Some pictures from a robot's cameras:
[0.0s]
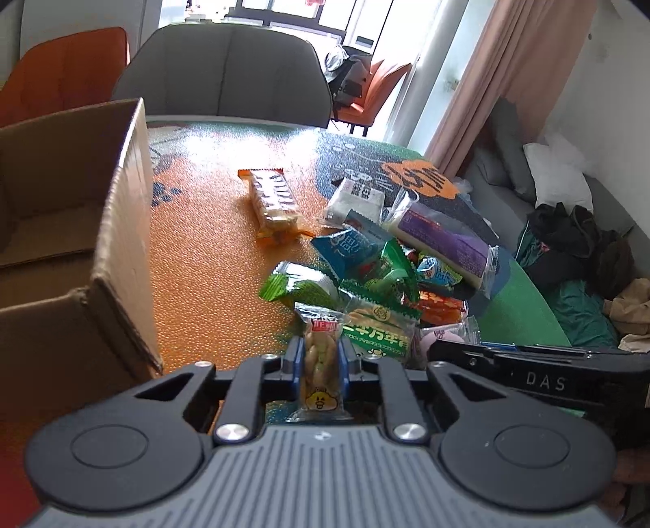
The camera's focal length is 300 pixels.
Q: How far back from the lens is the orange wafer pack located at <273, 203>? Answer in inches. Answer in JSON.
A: {"value_in": 9.9}
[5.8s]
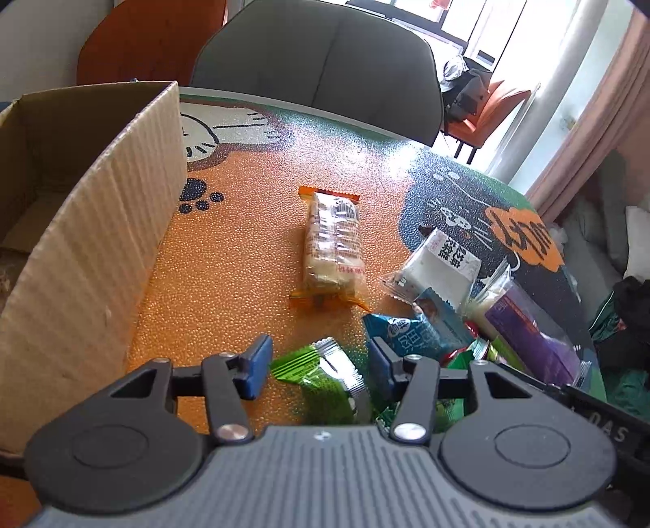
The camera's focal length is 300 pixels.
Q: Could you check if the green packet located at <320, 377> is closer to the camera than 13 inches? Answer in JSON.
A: {"value": true}
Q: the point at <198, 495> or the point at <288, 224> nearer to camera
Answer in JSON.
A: {"value": "point at <198, 495>"}
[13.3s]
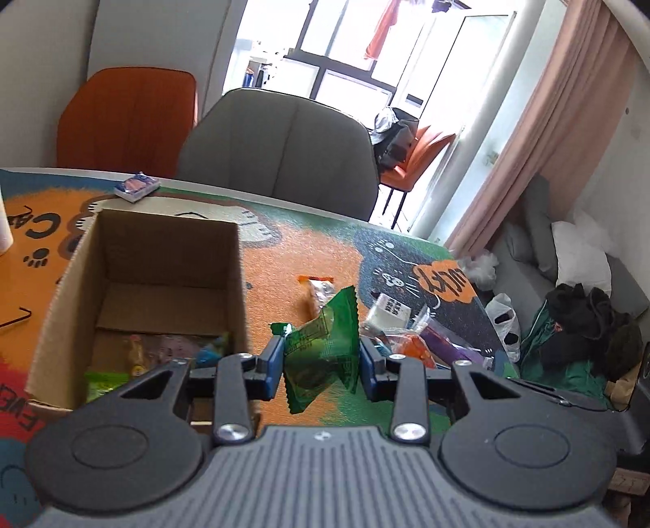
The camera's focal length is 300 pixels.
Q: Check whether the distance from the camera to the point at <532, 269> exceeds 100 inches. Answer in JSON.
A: {"value": false}
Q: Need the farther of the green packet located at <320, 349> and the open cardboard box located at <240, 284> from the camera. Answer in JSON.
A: {"value": "open cardboard box"}
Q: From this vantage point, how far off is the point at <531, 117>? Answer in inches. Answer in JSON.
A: {"value_in": 50.4}
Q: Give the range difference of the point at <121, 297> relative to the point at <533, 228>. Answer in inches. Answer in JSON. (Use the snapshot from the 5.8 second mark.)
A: {"value_in": -9.2}
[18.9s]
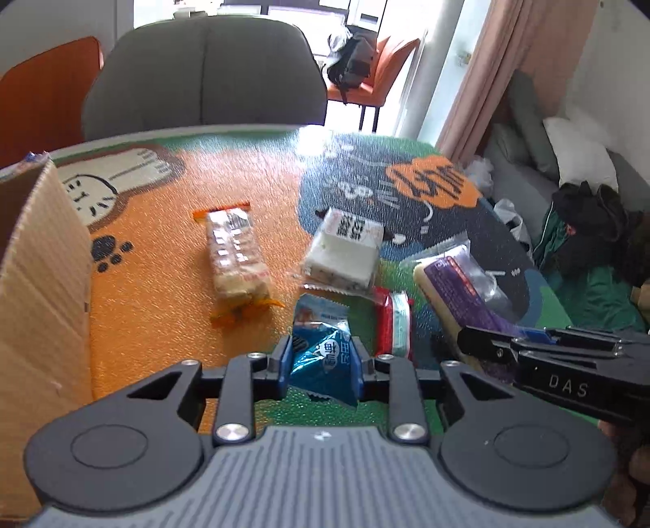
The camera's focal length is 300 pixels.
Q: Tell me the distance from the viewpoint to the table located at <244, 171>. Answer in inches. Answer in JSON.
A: {"value_in": 12.1}
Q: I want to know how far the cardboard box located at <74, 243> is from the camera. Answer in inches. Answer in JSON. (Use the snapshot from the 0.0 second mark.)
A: {"value_in": 7.1}
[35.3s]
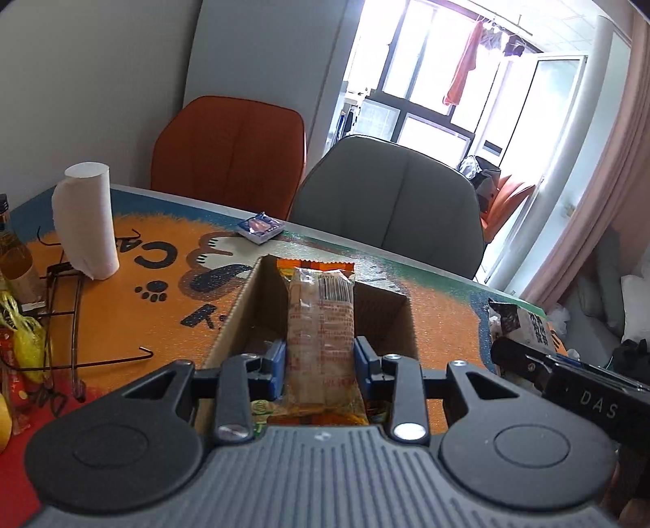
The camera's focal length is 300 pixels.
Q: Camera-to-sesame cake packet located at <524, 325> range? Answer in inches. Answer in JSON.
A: {"value_in": 6.3}
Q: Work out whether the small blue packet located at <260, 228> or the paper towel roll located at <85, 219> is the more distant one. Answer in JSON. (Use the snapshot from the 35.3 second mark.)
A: {"value": "small blue packet"}
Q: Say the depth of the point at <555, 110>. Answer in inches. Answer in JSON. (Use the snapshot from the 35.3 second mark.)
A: {"value_in": 53.2}
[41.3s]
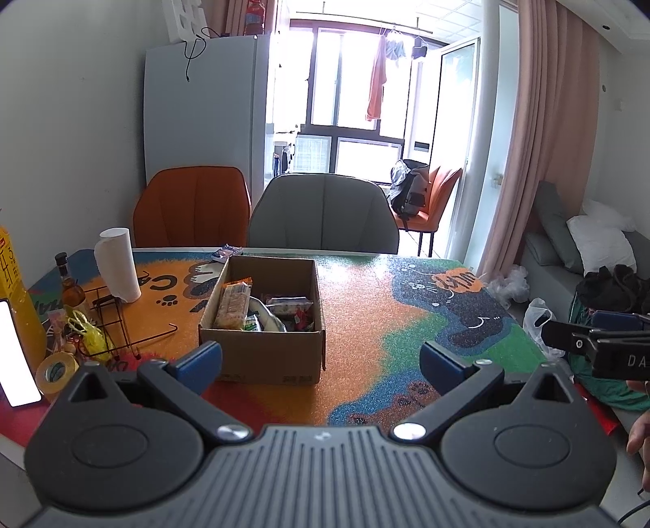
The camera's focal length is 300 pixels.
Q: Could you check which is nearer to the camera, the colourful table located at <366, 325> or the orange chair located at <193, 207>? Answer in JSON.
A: {"value": "colourful table"}
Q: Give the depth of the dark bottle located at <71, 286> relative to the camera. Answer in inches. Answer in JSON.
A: {"value_in": 15.8}
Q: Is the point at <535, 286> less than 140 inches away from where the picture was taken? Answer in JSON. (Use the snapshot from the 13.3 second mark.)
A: {"value": true}
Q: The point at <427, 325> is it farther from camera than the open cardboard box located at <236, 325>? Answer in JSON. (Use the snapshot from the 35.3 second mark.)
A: {"value": true}
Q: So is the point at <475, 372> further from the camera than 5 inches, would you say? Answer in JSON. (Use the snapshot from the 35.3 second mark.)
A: {"value": false}
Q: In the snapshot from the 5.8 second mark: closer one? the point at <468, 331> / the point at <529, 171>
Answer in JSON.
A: {"value": "point at <468, 331>"}
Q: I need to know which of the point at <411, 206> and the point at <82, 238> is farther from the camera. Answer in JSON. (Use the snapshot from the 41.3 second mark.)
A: {"value": "point at <411, 206>"}
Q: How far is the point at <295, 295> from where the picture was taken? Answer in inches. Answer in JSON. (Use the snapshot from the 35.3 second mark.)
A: {"value_in": 6.2}
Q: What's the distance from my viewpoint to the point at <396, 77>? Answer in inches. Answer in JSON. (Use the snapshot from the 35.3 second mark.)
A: {"value_in": 98.5}
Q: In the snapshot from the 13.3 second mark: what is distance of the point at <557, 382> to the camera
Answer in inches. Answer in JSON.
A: {"value_in": 44.3}
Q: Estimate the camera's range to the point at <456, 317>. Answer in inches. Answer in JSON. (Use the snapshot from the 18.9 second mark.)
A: {"value_in": 7.4}
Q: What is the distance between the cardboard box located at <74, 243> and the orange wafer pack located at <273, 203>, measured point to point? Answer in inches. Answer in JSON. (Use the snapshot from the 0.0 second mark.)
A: {"value_in": 6.9}
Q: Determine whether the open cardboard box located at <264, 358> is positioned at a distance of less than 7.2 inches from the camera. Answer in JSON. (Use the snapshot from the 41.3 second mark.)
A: {"value": false}
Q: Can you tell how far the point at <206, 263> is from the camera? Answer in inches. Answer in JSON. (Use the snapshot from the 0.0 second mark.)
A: {"value_in": 8.6}
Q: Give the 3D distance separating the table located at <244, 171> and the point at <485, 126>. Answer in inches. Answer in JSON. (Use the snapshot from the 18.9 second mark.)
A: {"value_in": 69.1}
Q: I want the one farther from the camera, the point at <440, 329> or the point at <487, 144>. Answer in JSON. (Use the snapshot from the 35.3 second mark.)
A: {"value": "point at <487, 144>"}
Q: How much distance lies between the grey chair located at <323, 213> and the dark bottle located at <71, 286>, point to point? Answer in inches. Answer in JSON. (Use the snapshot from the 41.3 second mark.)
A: {"value_in": 29.7}
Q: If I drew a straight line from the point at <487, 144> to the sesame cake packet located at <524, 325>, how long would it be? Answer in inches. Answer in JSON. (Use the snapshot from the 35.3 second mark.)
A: {"value_in": 126.2}
